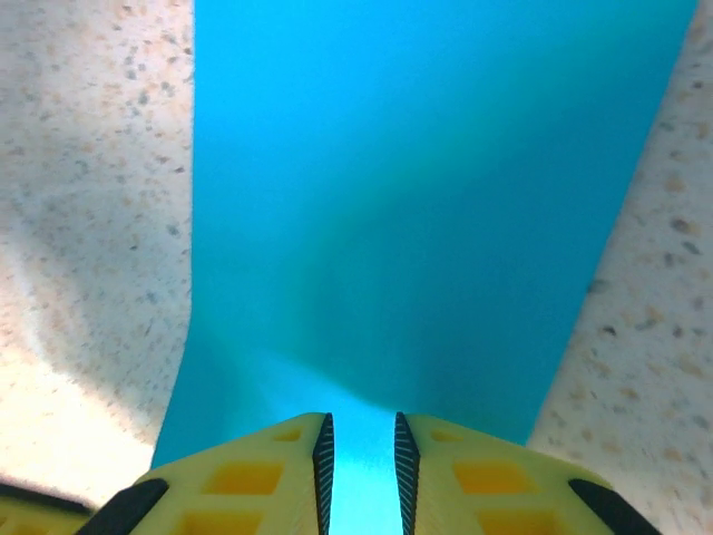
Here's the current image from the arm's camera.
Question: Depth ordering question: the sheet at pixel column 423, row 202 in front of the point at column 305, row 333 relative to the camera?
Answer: Yes

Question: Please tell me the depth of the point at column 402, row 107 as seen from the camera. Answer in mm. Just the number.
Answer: 82

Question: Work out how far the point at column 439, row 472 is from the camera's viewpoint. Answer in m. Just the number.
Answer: 0.064

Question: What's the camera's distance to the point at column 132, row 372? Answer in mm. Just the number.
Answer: 153

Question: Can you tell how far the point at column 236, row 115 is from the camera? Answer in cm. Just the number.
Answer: 10.1

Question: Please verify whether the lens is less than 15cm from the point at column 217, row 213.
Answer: Yes

